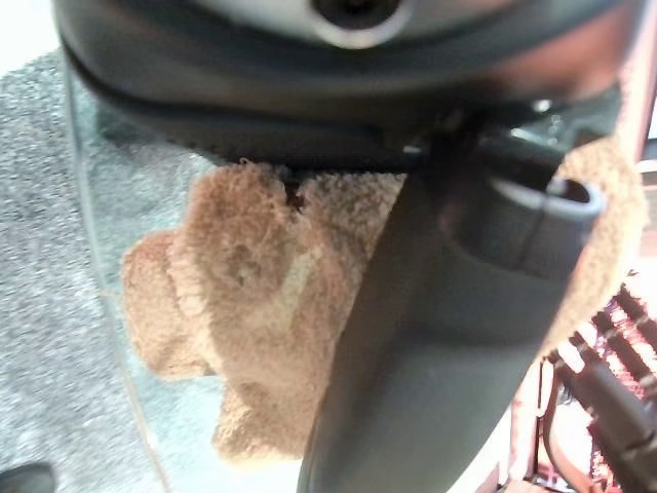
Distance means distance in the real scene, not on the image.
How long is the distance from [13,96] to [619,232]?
2.087 feet

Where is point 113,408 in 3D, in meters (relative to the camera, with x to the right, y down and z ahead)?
(-0.363, 0.235, 0.486)

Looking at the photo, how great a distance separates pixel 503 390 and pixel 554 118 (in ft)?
0.166

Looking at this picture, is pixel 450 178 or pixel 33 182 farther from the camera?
pixel 33 182

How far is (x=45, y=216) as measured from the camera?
0.424m

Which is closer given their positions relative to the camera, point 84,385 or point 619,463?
point 619,463

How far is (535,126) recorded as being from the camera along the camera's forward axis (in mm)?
53

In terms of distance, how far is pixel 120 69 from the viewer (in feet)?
0.161

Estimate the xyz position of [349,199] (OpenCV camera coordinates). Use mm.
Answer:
(1, -13, 68)

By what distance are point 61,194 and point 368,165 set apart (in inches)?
21.73

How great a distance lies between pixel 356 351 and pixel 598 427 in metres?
0.232

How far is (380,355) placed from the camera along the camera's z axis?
0.190 feet

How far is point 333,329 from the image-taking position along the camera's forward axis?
0.075m

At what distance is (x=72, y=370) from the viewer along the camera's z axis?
45.0cm

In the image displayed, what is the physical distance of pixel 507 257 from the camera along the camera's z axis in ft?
0.157

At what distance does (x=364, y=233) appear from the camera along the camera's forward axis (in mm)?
66

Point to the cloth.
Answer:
[246, 319]

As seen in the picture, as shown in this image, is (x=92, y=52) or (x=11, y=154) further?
(x=11, y=154)
